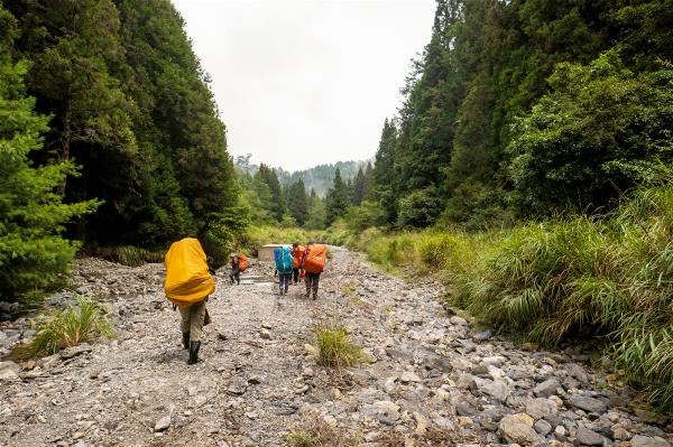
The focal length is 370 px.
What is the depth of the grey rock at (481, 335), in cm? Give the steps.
Edge pixels: (473, 337), (492, 333)
Real size ≈ 34.5 cm
Apparent size = √((492 − 473)² + (337 − 333)²) = 19 px
Distance from the camera = focal length × real size ÷ apparent size = 370 × 34.5 ÷ 19 = 671.8 cm
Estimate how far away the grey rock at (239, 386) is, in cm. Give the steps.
Edge pixels: (227, 386), (248, 386)
Real size ≈ 25.2 cm
Apparent size = 248 − 227 = 21 px
Distance from the camera = focal length × real size ÷ apparent size = 370 × 25.2 ÷ 21 = 444.0 cm
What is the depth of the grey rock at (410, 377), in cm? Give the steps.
Edge pixels: (399, 378), (420, 378)
Real size ≈ 28.3 cm
Apparent size = 420 − 399 = 21 px
Distance from the camera = focal length × real size ÷ apparent size = 370 × 28.3 ÷ 21 = 498.6 cm
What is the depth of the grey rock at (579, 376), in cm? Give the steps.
Edge pixels: (566, 364), (589, 381)
Real size ≈ 36.9 cm
Apparent size = √((589 − 566)² + (381 − 364)²) = 29 px
Distance from the camera = focal length × real size ÷ apparent size = 370 × 36.9 ÷ 29 = 470.8 cm
